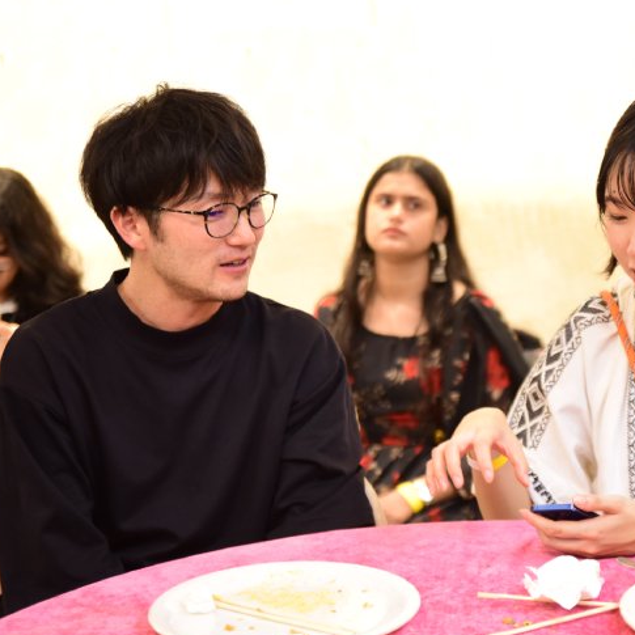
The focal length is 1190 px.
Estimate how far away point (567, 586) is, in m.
1.422
